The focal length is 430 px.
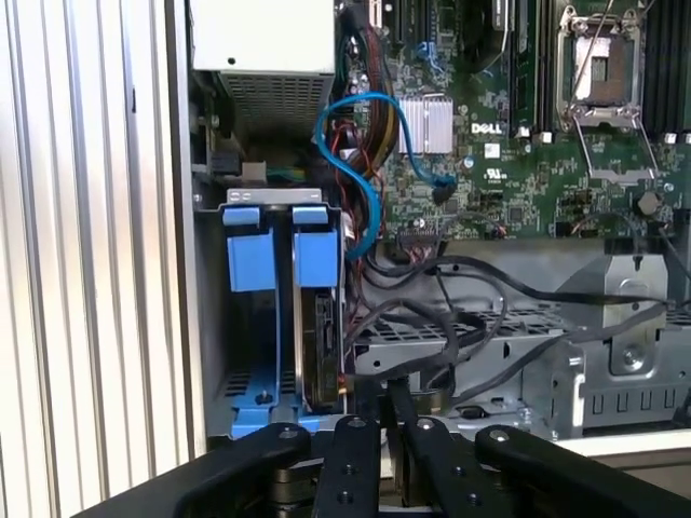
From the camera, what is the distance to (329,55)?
19.0cm

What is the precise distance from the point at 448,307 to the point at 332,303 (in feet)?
0.607

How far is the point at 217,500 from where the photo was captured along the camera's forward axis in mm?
99

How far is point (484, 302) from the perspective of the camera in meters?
0.377

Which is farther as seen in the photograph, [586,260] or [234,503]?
[586,260]

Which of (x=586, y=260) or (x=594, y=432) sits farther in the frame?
(x=586, y=260)

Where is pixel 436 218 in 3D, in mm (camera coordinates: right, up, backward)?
(76, 38, -352)

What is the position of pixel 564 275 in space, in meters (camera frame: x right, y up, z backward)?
(0.200, -0.010, -0.388)

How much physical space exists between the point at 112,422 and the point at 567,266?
0.415m

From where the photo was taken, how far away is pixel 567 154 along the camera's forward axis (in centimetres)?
36.4

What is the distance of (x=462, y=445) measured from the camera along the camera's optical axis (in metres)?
0.118

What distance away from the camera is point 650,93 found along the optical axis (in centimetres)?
36.4

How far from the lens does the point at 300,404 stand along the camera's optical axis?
227 mm

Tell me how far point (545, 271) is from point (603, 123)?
0.134 metres

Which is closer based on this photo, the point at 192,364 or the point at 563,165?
the point at 192,364

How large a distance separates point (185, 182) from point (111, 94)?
8.17 inches

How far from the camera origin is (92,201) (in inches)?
13.08

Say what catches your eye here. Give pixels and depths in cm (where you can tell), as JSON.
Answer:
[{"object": "blue cable", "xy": [373, 200]}, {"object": "disk", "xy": [321, 340], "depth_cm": 21.5}]
